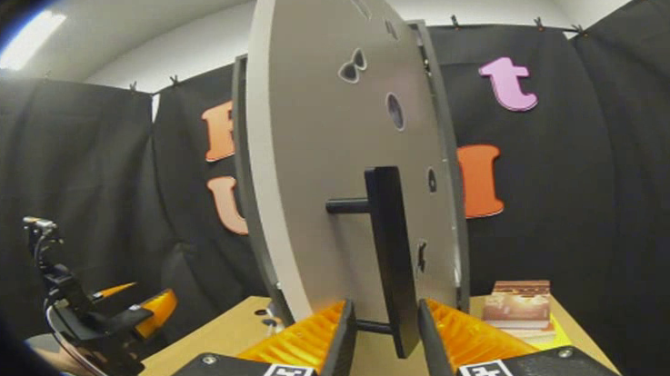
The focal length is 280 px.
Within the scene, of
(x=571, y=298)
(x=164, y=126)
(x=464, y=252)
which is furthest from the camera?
(x=164, y=126)

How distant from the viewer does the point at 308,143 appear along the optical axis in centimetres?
15.3

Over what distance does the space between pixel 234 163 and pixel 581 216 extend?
1414mm

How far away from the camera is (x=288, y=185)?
13.7cm

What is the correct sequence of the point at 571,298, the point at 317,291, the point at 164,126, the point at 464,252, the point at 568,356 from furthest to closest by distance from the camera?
the point at 164,126 → the point at 571,298 → the point at 464,252 → the point at 317,291 → the point at 568,356

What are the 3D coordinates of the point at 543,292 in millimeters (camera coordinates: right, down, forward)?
(543, 313, 516)

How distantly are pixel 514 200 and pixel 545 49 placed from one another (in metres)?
0.765

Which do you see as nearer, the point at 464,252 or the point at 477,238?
the point at 464,252

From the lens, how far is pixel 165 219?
3.650 feet

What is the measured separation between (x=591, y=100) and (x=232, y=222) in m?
1.605

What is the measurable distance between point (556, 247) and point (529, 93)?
2.221 feet

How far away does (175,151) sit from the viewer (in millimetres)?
1094

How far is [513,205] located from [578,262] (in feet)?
1.323

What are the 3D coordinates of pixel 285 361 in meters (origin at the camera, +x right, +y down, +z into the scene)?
(-0.022, 0.073, 0.082)

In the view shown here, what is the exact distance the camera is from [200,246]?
115.9 centimetres

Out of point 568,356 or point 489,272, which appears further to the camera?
point 489,272

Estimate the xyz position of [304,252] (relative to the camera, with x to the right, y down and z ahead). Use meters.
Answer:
(-0.017, 0.037, 0.138)

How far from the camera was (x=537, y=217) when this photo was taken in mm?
778

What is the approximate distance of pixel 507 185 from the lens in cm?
82.8

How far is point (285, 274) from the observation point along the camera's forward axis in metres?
0.135

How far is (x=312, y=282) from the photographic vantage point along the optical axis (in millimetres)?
138

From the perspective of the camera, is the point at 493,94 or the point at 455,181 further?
the point at 493,94

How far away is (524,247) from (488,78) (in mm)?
738
